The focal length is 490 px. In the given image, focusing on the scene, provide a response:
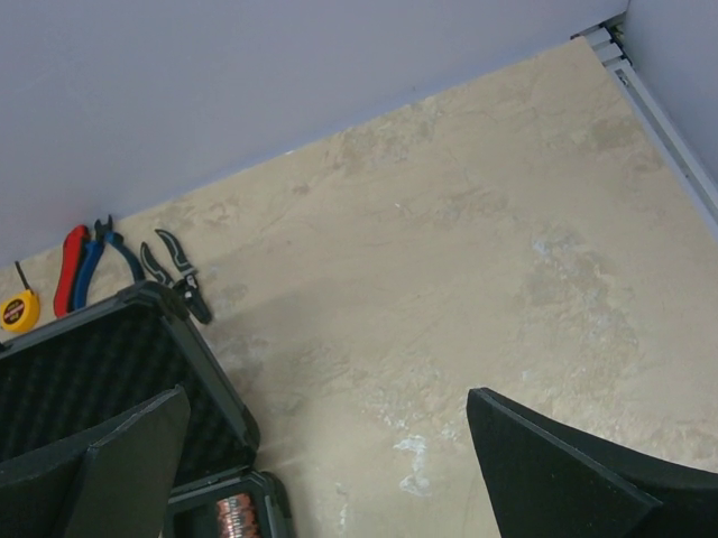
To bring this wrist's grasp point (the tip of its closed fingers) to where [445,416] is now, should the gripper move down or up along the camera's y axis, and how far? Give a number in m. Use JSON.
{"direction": "down", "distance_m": 0.114}

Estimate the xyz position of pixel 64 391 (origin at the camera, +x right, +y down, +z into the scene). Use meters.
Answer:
(-0.289, 0.120, 0.457)

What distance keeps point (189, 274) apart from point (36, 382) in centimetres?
23.7

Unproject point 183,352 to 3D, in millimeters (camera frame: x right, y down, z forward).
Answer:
(-159, 75, 430)

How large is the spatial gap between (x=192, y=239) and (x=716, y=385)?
2.043 feet

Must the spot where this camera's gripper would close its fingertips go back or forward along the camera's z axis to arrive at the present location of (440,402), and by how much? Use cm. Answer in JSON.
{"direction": "forward", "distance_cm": 36.5}

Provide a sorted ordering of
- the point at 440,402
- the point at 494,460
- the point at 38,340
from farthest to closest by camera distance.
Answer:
the point at 440,402 → the point at 38,340 → the point at 494,460

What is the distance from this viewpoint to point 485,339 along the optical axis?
0.523 m

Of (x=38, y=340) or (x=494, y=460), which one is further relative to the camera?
(x=38, y=340)

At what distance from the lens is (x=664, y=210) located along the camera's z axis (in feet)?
1.721

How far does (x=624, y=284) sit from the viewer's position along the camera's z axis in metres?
0.507

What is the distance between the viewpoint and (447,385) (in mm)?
516

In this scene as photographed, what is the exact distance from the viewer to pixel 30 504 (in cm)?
6.5

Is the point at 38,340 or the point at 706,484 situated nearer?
the point at 706,484

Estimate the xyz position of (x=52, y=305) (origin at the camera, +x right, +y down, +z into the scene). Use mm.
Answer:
(-460, 55, 701)

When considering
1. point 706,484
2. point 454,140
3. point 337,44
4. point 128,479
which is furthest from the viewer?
point 454,140

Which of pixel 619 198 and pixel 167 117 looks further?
pixel 167 117

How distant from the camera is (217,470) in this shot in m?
0.490

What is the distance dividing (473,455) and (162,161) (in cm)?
53.5

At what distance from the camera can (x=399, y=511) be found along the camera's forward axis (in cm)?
48.2

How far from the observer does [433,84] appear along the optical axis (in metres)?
0.652

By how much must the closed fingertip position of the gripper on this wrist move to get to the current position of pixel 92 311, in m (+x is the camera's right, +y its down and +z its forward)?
(-0.228, 0.000, 0.275)

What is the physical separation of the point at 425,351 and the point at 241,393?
0.734 feet

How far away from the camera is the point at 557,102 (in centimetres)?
60.5

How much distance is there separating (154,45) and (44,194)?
297 millimetres

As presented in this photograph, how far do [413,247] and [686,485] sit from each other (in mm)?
526

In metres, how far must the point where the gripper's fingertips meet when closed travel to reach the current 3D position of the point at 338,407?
0.409
